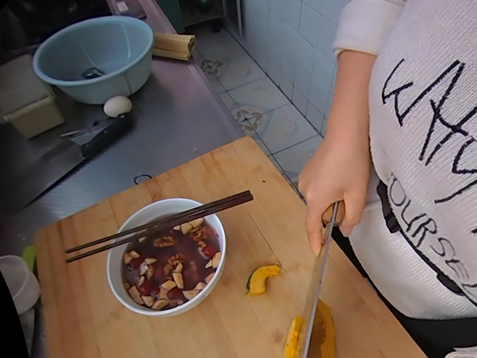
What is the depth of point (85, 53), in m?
0.626
